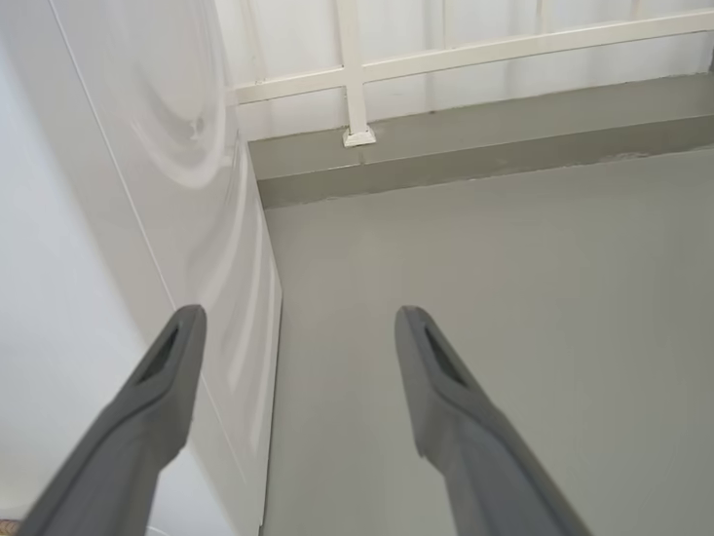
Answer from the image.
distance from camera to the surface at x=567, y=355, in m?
It's 0.652 m away.
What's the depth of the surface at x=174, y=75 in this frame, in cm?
Depth: 36.9 cm.
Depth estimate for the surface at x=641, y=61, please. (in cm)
The depth is 126.6 cm.
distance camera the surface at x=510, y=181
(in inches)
41.7 in or so.
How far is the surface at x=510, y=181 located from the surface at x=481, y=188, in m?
I'd say 0.065 m.
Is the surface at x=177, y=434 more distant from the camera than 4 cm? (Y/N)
Y
